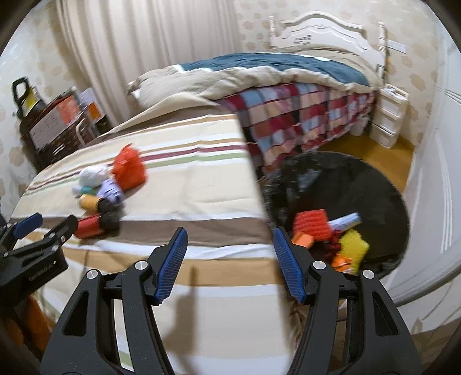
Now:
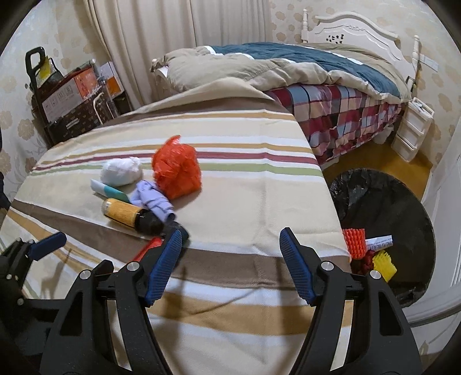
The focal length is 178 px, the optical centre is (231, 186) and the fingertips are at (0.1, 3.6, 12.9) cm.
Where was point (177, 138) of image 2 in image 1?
[129, 145]
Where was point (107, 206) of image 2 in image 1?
[80, 200]
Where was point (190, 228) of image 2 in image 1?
[133, 207]
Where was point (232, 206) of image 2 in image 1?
[164, 189]
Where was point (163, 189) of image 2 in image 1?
[117, 183]
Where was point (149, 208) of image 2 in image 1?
[105, 197]
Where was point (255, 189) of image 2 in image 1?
[183, 175]
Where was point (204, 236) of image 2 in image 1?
[141, 211]
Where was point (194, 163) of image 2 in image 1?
[137, 160]
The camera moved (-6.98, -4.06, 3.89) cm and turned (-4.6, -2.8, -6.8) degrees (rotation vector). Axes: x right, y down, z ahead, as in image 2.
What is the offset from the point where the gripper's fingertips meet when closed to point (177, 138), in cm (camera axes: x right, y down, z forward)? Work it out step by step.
In image 1: (129, 145)
Lens distortion: too large to triangulate
Depth by eye ≈ 19.0 cm
Right of the camera ≈ -6.0 cm
Down from the camera ≈ -5.4 cm
From the fingertips = (right, down, depth) − fingertips = (-6.0, -5.4, 19.0) − (0.1, 3.6, 12.9) = (-6.1, -9.0, 6.1) cm
Would the fingertips close on that exact spot? no
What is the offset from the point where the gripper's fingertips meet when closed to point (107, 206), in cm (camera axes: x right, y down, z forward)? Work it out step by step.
In image 1: (80, 200)
Lens distortion: too large to triangulate
Depth by eye ≈ 14.9 cm
Right of the camera ≈ -12.6 cm
Down from the camera ≈ 2.0 cm
From the fingertips = (right, down, depth) − fingertips = (-12.6, 2.0, 14.9) − (0.1, 3.6, 12.9) = (-12.7, -1.6, 2.0) cm
Would the fingertips close on that exact spot? no
